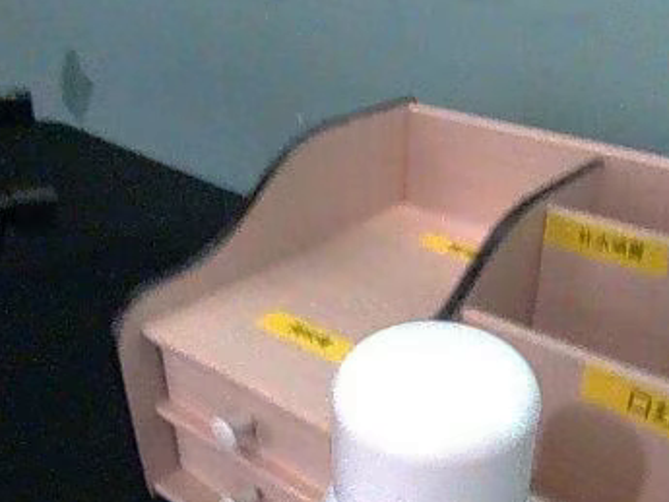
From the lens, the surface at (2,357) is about 0.44 meters away.
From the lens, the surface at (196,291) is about 0.32 meters away.
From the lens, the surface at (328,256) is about 0.36 meters away.
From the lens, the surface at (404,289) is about 0.33 meters away.
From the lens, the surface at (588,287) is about 0.30 meters away.
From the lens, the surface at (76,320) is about 0.48 meters away.
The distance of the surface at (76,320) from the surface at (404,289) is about 0.24 meters.
